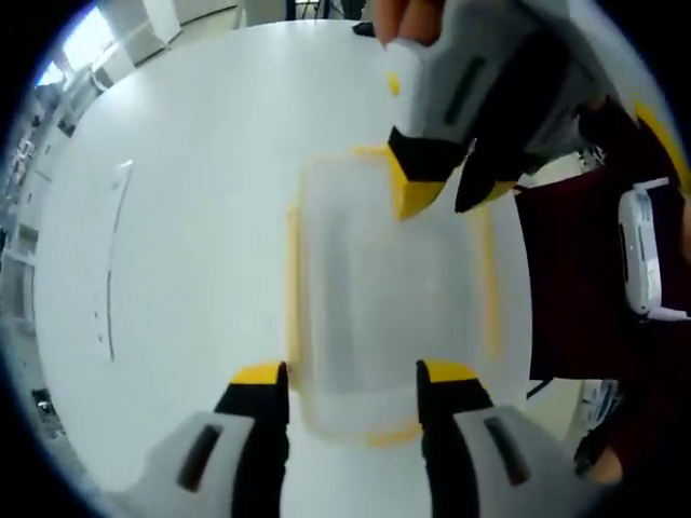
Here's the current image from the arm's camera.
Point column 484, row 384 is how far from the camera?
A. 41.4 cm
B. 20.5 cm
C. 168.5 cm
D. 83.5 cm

B.

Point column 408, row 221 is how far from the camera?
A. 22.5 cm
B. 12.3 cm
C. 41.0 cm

A.

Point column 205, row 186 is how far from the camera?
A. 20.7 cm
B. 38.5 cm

A.

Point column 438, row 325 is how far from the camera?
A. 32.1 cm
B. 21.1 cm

B.

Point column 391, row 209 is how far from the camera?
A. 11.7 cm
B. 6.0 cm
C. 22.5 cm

C.

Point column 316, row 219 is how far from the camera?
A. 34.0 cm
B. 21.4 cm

B.

